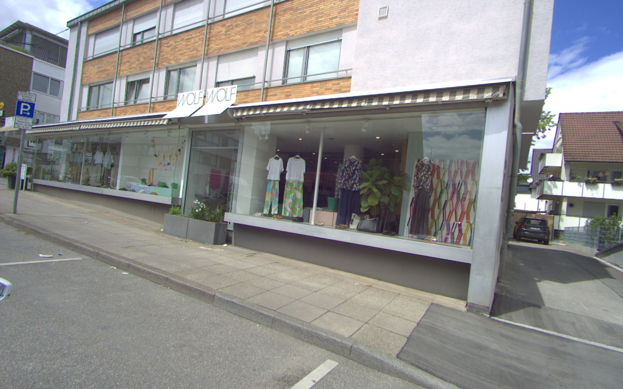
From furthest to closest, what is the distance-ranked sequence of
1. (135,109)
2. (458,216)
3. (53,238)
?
(135,109), (53,238), (458,216)

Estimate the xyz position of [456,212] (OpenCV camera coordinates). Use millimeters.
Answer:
(2744, 170, 6117)

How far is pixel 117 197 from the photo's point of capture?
1112 centimetres

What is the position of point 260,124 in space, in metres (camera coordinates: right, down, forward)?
(-1.26, -1.81, 7.68)

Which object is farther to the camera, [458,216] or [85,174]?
[85,174]

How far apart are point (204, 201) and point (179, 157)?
218 centimetres

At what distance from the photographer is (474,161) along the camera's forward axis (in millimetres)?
6101

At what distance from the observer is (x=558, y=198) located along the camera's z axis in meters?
29.8

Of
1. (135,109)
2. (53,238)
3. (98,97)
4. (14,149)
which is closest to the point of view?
(53,238)

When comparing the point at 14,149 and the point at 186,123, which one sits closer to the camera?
the point at 186,123

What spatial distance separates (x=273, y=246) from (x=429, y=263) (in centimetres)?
344

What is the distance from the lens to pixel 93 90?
18.2 metres

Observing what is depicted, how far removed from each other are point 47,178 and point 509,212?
19.0 meters

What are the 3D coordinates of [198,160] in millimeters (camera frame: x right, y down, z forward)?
(-3386, -1223, 9475)

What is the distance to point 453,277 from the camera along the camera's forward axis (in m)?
5.29

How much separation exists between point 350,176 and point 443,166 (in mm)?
1857

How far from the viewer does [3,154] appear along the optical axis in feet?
94.4

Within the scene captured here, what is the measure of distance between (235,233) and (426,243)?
4702 mm

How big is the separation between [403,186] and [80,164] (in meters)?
14.3

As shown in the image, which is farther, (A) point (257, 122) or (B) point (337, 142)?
(B) point (337, 142)

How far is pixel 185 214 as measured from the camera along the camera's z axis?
922 cm

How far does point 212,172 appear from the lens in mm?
9920

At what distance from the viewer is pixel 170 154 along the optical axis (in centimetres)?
1131
